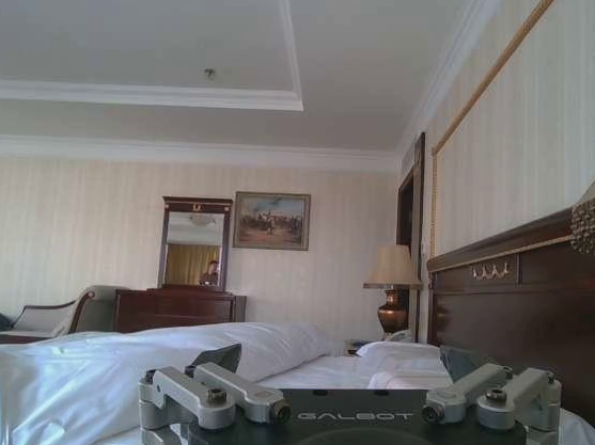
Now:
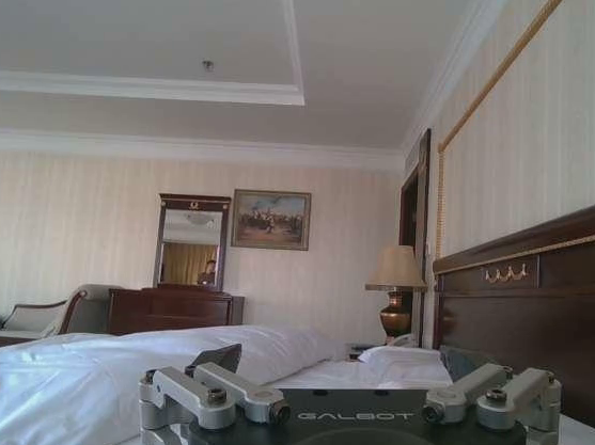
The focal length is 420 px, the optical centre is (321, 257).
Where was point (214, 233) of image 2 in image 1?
[216, 234]
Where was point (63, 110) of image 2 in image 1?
[69, 117]
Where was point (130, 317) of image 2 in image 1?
[136, 317]
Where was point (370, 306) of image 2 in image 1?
[368, 304]
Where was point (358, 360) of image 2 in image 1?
[356, 354]
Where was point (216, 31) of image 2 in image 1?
[217, 41]
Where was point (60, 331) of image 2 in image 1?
[69, 330]
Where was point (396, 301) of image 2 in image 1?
[393, 299]
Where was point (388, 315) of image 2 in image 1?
[385, 312]
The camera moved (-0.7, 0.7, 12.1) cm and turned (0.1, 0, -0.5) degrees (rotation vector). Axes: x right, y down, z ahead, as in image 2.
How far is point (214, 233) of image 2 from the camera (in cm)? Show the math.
In image 1: (216, 234)
Lens distortion: small
Without the rotation = (216, 234) rotated by (-0.1, 0, 0.5) degrees = (216, 234)
Disparity in x = 216 − 214 = 2 px, too small to triangulate
Depth by eye ≈ 422.3 cm
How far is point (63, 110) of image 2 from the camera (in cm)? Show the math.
In image 1: (69, 117)
Lens distortion: small
Without the rotation = (69, 117) rotated by (-0.1, 0, 0.5) degrees = (70, 116)
Disparity in x = 70 − 63 = 7 px, too small to triangulate
Depth by eye ≈ 376.5 cm
